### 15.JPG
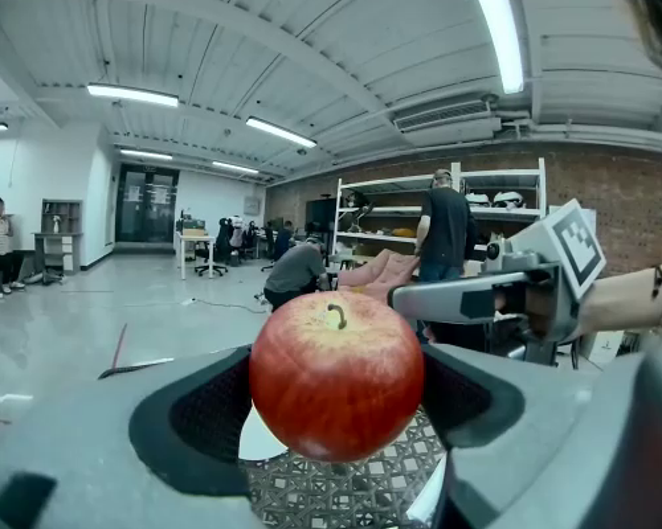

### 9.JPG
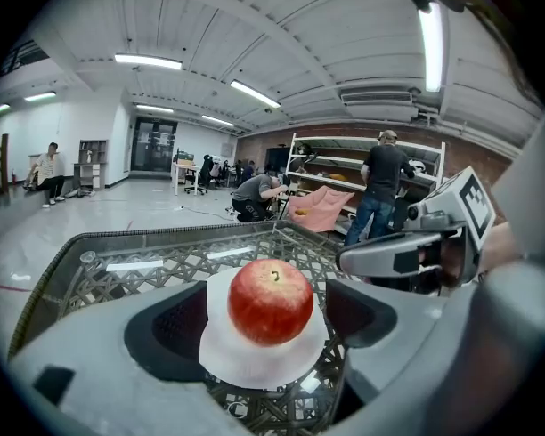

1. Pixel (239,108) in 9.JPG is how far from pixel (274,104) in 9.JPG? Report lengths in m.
Between pixel (274,104) in 9.JPG and pixel (239,108) in 9.JPG, the distance is 1.8 metres.
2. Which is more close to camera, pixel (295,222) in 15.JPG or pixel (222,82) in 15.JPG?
Weighing pixel (295,222) in 15.JPG against pixel (222,82) in 15.JPG for camera distance, the nearer is pixel (222,82) in 15.JPG.
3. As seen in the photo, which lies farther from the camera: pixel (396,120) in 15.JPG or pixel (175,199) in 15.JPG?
Of pixel (396,120) in 15.JPG and pixel (175,199) in 15.JPG, the one sitting further away is pixel (175,199) in 15.JPG.
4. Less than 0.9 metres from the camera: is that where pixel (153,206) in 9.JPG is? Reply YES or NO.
NO
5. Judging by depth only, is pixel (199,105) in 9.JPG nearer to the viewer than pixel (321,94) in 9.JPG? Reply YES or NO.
NO
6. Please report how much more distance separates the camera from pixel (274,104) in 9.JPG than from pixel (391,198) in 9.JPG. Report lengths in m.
From the camera, pixel (274,104) in 9.JPG is more distant than pixel (391,198) in 9.JPG by 1.4 metres.
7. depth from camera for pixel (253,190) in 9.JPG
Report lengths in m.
The camera sees pixel (253,190) in 9.JPG at a depth of 1.7 metres.
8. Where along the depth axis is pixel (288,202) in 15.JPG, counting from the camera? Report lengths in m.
Pixel (288,202) in 15.JPG appears at a camera distance of 5.9 metres.
